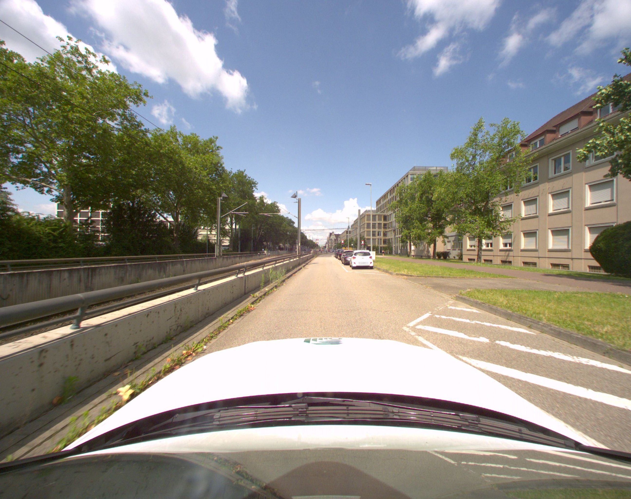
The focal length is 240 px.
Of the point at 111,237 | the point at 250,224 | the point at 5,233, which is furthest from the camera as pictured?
the point at 250,224

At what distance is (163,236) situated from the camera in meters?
31.0

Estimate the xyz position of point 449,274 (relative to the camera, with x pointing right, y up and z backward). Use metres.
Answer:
(7.38, -1.49, -13.46)

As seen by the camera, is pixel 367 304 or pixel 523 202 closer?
pixel 367 304

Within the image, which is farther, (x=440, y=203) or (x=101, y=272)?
(x=440, y=203)

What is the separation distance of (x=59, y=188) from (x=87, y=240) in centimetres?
471

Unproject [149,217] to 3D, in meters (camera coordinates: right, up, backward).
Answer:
(-20.59, 3.62, -28.49)

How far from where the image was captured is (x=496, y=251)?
102 feet

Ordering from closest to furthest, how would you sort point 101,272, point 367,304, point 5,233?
point 367,304 < point 101,272 < point 5,233

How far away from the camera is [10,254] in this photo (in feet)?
51.9

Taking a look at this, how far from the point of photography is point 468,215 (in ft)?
82.7

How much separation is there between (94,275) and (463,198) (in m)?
31.7

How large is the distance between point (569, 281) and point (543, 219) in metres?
17.9

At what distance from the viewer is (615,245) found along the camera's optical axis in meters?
14.4

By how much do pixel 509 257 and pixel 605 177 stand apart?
22.1m

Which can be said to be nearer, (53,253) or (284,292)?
(284,292)

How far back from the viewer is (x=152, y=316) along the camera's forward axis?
3449mm

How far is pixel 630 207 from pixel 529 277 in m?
13.4

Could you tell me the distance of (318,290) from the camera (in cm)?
896

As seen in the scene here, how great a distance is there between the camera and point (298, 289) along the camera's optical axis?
934 centimetres

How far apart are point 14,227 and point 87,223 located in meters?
5.27

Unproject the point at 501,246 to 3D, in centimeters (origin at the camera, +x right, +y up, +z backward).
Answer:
(2345, 24, -3050)

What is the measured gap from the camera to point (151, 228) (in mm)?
27575
